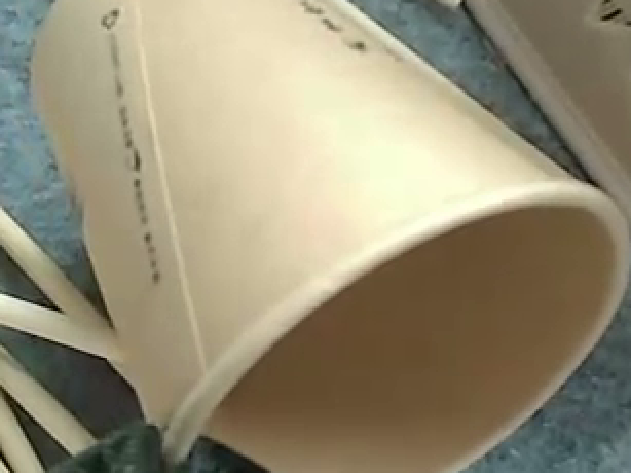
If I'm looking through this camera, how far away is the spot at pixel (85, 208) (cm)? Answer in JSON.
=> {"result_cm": 14.0}
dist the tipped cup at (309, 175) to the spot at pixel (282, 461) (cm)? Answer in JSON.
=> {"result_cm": 6.5}
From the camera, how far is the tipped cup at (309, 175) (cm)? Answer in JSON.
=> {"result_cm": 10.9}
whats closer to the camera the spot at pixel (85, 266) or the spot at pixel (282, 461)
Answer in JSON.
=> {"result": "spot at pixel (282, 461)"}
